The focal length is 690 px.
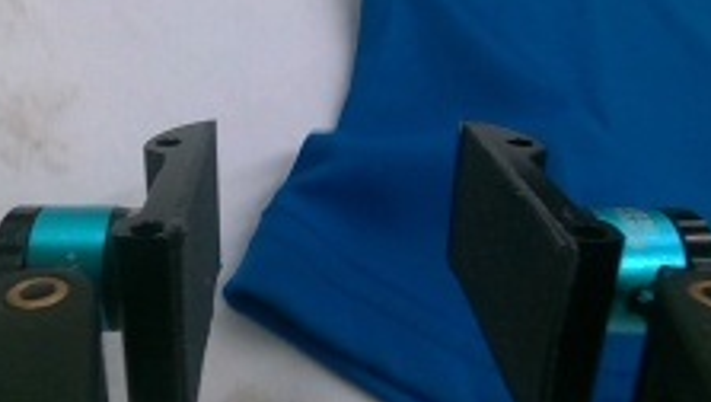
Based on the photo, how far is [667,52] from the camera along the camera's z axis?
0.810 feet

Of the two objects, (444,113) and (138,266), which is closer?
(138,266)

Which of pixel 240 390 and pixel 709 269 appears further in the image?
pixel 240 390

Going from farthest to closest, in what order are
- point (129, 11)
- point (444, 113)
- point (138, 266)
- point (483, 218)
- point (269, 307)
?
point (444, 113)
point (129, 11)
point (269, 307)
point (483, 218)
point (138, 266)

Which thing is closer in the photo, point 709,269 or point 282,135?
point 709,269

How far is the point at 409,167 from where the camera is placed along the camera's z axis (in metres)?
0.159

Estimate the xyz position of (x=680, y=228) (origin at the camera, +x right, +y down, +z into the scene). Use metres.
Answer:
(0.039, 0.003, 0.088)

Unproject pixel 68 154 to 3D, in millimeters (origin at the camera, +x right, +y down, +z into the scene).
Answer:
(-56, -9, 130)

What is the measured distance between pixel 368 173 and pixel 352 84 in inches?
1.20

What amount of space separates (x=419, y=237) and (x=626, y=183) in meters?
0.072

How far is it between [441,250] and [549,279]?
0.075 metres

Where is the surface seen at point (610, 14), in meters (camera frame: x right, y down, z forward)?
(0.086, -0.064, 0.245)

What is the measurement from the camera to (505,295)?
9.6 cm

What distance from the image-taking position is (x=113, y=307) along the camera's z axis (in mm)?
80

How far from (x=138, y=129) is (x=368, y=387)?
0.069m

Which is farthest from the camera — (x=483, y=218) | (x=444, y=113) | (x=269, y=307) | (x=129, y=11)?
(x=444, y=113)

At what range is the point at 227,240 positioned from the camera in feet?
0.447

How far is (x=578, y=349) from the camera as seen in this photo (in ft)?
0.272

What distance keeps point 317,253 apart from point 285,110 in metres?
0.039

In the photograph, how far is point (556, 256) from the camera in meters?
0.082

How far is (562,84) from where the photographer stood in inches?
8.20

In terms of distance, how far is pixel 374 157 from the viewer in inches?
6.12
